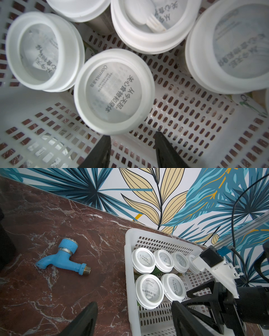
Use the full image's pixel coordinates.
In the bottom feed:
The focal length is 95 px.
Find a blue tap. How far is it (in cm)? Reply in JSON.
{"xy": [62, 261], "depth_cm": 22.0}
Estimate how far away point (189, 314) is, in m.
0.07
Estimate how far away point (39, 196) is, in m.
0.31
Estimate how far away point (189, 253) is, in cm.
39.0
